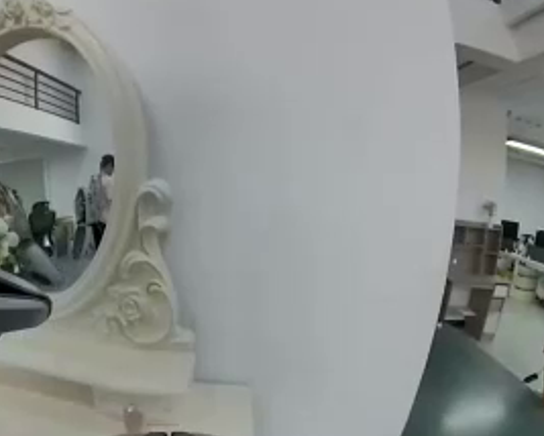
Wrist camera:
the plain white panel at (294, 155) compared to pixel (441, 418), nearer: the plain white panel at (294, 155)
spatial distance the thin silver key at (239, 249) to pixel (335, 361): no thin silver key in this image
